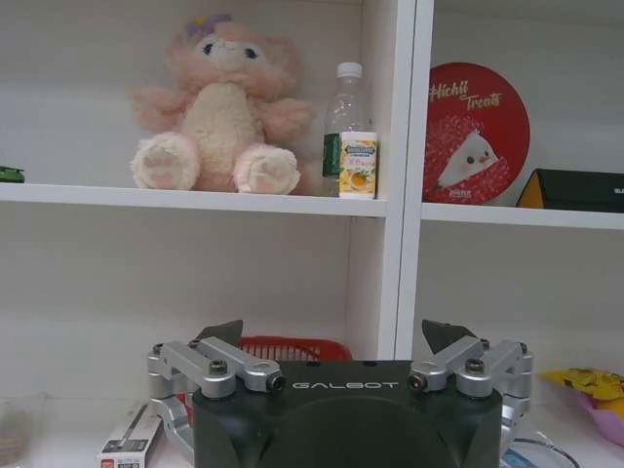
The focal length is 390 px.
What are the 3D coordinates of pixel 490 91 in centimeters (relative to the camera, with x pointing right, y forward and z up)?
(26.5, 56.9, 22.1)

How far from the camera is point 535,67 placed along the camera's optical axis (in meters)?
0.644

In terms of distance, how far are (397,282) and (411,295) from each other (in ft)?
0.074

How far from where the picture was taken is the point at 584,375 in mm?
614

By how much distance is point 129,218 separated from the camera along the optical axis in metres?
0.627

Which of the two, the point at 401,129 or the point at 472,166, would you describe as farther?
the point at 472,166

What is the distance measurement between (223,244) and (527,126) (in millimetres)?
509

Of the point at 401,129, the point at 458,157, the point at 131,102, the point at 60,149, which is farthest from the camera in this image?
the point at 60,149

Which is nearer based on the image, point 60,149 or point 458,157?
point 458,157

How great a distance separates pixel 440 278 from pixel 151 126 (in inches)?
20.18

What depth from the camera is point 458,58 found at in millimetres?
634

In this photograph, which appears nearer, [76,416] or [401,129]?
[401,129]

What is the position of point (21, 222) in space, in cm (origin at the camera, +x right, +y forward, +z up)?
(-47.2, 61.7, 2.7)

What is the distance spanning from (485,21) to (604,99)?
250 mm

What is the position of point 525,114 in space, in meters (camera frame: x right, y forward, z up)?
(0.319, 0.574, 0.188)

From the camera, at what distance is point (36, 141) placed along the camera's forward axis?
0.608 metres

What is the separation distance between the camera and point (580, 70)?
25.54 inches

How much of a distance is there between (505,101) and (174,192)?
0.492 metres

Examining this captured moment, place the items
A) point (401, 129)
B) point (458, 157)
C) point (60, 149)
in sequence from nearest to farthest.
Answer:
1. point (401, 129)
2. point (458, 157)
3. point (60, 149)

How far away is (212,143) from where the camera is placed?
1.604 ft

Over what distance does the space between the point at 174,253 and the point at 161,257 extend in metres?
0.022

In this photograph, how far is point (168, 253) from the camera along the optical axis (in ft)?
2.082

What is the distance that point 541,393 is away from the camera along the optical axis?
69.1 centimetres
